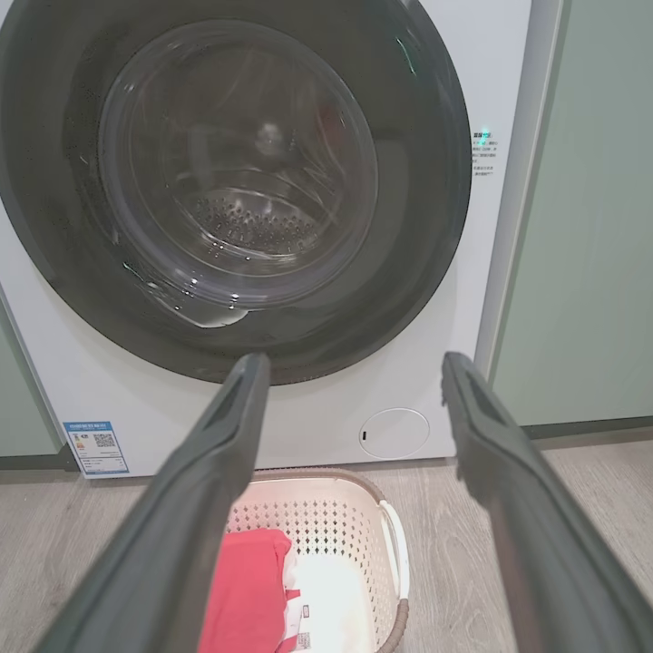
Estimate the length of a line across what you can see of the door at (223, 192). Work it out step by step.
Real span: about 48.0 cm
Edge pixels: (0, 192), (469, 192)
Span in the image = 469 - 0 = 469 px
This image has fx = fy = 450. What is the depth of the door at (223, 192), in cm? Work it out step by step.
Depth = focal length * real span / span in the image = 450 * 48.0 / 469 = 46.1 cm
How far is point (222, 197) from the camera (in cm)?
52.6
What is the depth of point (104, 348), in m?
0.579
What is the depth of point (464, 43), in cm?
44.3
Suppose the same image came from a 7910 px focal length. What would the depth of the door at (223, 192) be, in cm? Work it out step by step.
Depth = focal length * real span / span in the image = 7910 * 48.0 / 469 = 809.6 cm
